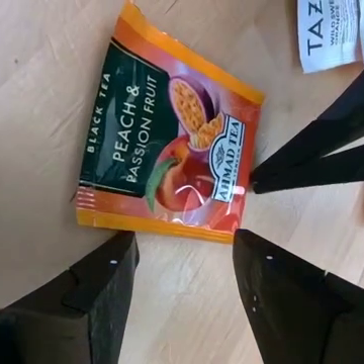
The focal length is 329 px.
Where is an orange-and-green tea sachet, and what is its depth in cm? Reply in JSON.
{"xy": [165, 142], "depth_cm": 10.9}
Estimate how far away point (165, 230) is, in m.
0.114
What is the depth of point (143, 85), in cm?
10.3
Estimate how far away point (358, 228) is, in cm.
20.1
